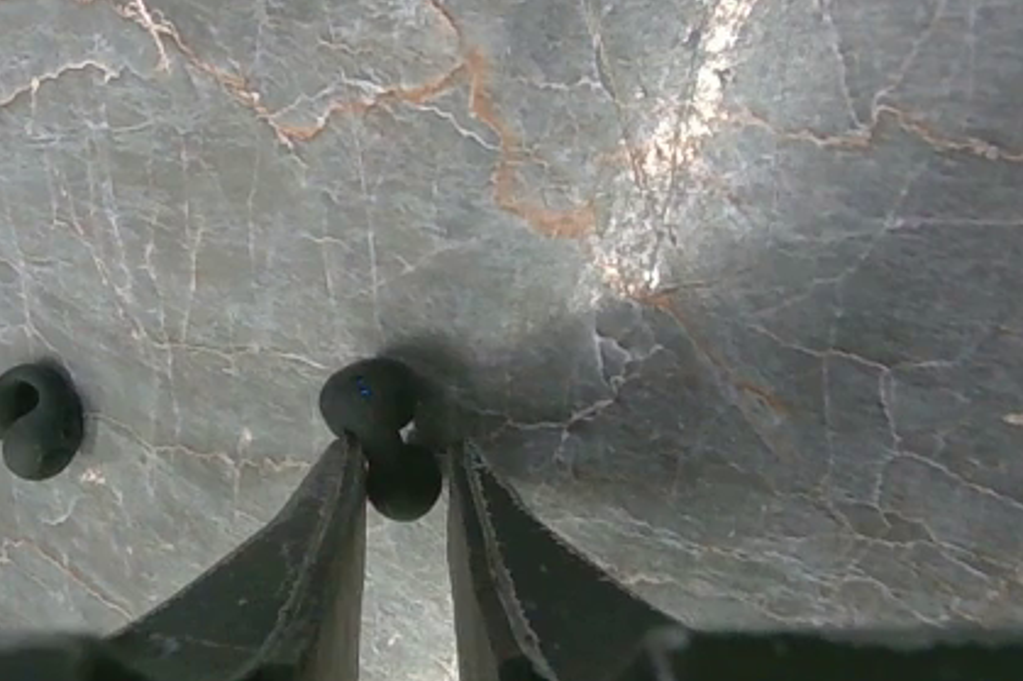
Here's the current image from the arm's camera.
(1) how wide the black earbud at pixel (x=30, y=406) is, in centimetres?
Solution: 1.9 centimetres
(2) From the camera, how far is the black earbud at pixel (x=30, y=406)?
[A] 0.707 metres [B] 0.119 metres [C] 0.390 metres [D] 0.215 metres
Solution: D
